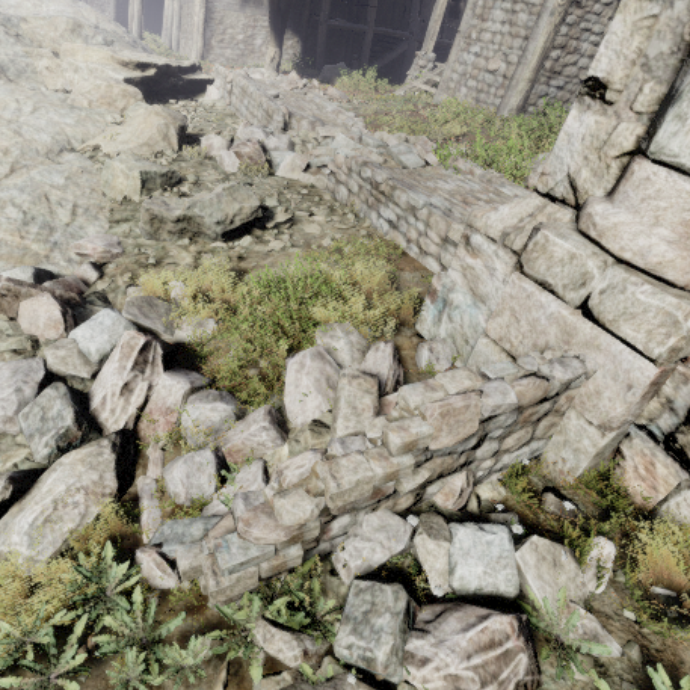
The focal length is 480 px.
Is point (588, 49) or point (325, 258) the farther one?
point (588, 49)

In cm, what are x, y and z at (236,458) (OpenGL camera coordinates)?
(-66, -67, -292)

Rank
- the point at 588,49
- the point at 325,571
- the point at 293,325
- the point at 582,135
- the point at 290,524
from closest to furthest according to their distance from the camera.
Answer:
the point at 290,524, the point at 325,571, the point at 582,135, the point at 293,325, the point at 588,49

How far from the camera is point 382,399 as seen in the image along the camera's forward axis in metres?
3.12

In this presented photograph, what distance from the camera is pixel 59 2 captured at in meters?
20.2

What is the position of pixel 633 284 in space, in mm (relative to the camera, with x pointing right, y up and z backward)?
(1401, 308, -2457)

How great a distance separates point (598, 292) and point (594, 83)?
135cm

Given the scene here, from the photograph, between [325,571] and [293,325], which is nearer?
[325,571]

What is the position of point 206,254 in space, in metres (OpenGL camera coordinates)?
(-1.45, 0.95, -4.86)

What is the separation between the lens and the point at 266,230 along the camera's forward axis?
536cm

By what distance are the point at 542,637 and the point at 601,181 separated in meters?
2.49

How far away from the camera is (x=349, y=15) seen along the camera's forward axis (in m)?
23.0

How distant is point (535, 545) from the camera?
7.83ft

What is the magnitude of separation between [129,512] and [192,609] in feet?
2.51

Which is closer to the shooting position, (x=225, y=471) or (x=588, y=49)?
(x=225, y=471)

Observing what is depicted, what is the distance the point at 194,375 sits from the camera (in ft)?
11.1

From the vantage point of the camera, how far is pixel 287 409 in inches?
123

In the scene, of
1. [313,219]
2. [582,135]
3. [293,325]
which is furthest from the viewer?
[313,219]

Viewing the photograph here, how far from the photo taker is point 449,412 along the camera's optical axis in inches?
88.6

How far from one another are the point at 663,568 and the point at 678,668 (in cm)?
42

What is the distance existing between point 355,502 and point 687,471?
172cm

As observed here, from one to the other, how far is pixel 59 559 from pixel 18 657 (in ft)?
1.36

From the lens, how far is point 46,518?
2587 mm
